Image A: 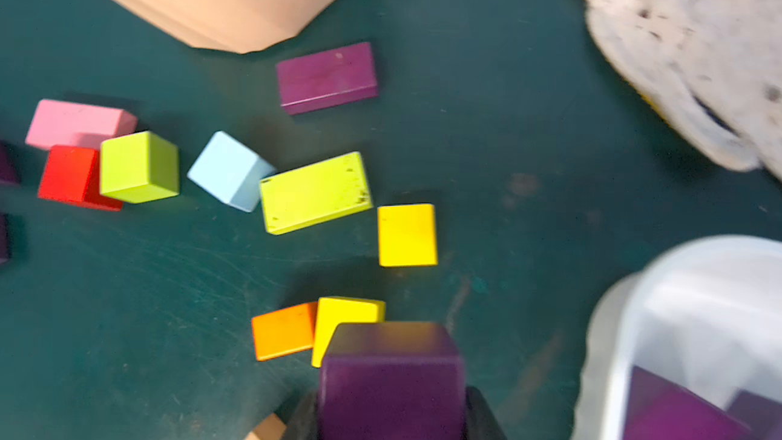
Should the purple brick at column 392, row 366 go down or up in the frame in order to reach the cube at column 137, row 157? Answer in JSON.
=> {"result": "up"}
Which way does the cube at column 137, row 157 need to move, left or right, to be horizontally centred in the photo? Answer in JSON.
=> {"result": "right"}
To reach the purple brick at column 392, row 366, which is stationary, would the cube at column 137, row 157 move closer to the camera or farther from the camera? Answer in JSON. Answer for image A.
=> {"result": "closer"}
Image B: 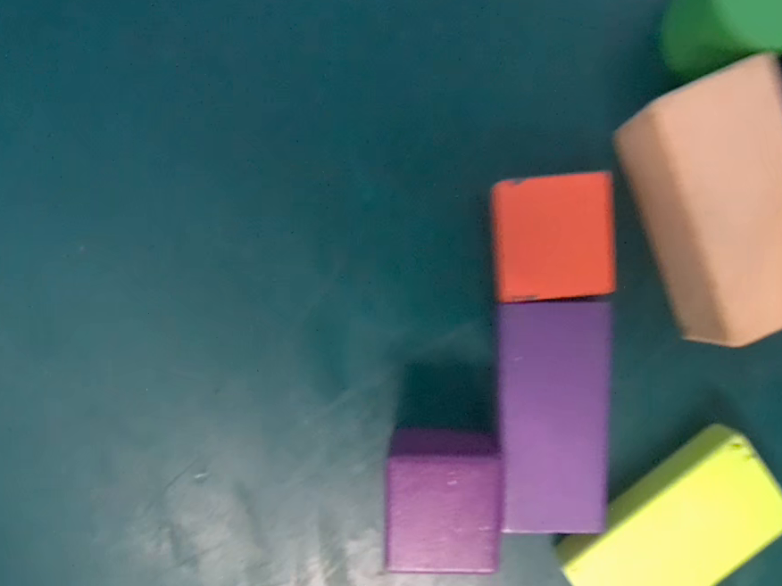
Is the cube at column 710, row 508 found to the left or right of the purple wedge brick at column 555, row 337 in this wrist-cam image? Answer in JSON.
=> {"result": "right"}
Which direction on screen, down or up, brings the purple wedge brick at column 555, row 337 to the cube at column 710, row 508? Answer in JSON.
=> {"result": "down"}
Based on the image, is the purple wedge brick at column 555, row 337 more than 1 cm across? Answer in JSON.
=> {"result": true}
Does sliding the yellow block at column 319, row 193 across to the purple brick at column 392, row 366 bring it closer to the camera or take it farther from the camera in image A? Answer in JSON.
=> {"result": "closer"}
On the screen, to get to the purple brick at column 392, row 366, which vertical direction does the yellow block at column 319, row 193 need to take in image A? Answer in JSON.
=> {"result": "down"}
